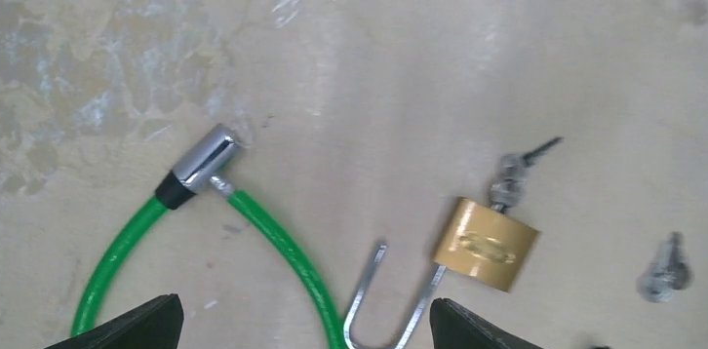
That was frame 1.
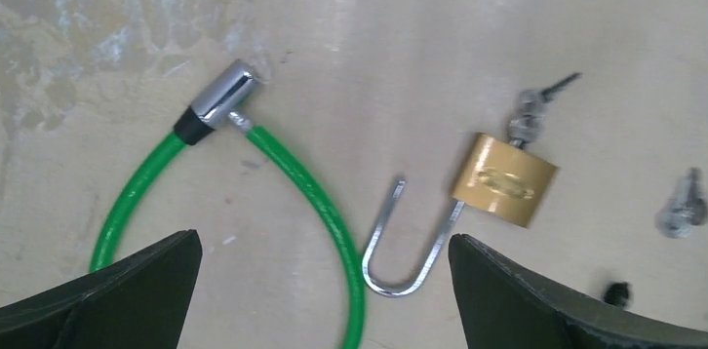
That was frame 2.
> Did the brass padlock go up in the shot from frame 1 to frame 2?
yes
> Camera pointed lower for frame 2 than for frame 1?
yes
